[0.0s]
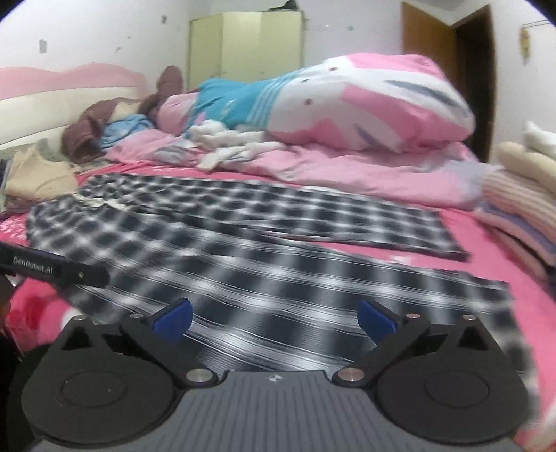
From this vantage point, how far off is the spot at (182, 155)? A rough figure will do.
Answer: Around 82 cm.
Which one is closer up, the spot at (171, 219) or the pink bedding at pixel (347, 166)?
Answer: The spot at (171, 219).
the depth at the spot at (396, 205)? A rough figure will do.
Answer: Around 54 cm.
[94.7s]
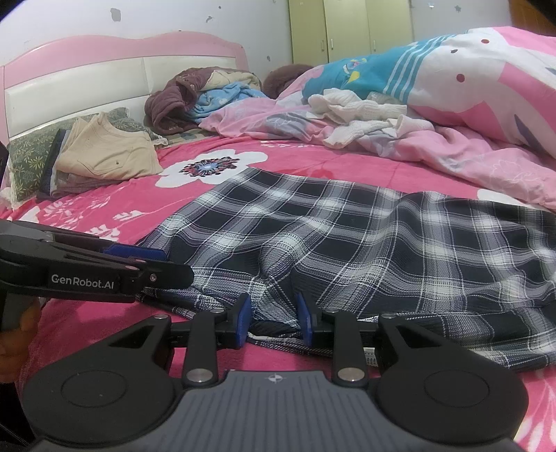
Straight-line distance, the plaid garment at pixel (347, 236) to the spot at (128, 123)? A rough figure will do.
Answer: Around 77 cm.
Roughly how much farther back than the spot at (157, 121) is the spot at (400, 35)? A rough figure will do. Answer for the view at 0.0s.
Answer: Around 60 cm.
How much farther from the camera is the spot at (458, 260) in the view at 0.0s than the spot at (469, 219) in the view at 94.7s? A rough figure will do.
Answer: 11 cm.
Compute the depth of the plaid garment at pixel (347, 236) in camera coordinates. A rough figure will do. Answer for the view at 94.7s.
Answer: Around 23 cm.
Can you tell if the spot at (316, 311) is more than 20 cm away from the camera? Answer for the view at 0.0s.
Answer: Yes.
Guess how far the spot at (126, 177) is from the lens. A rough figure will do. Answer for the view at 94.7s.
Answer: Around 49 cm.
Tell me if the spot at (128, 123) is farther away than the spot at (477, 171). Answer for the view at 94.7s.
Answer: Yes.
